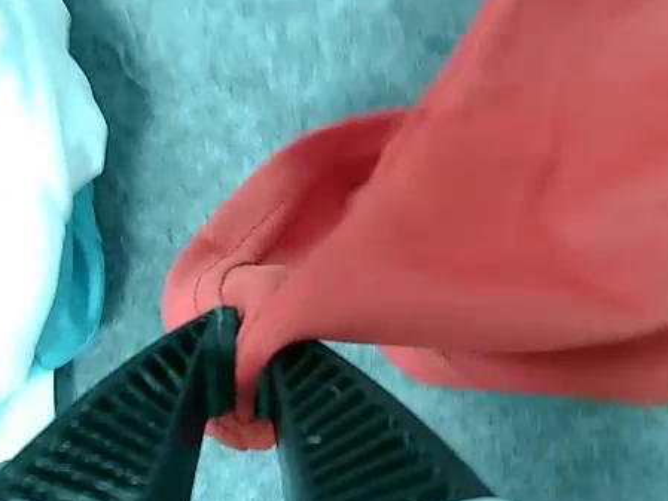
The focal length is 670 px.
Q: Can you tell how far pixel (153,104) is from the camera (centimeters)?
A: 25.5 cm
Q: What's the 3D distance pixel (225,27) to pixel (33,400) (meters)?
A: 0.157 m
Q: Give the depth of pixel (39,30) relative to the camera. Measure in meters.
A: 0.219 m
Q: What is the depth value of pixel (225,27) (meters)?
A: 0.255 m
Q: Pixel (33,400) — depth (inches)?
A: 9.5 in
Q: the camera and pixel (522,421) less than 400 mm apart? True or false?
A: true
